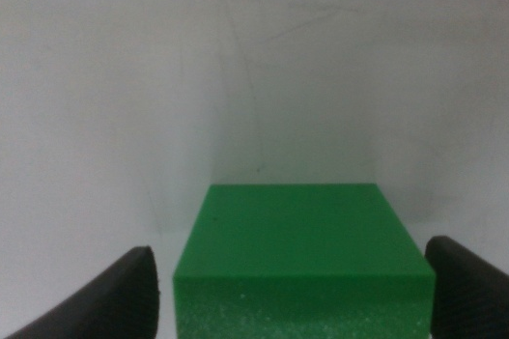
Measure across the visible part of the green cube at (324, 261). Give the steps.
Actual size: about 5.2 cm
Endpoints: (179, 261), (426, 261)
Size in the image = 426 - 179 = 247 px
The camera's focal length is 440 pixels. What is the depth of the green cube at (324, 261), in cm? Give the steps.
Depth = focal length * actual size / size in the image = 440 * 5.2 / 247 = 9.3 cm
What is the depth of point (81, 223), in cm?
12.4
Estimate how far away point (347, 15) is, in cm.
11.3
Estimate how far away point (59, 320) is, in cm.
8.2
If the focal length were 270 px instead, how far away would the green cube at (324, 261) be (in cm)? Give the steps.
Depth = focal length * actual size / size in the image = 270 * 5.2 / 247 = 5.7 cm
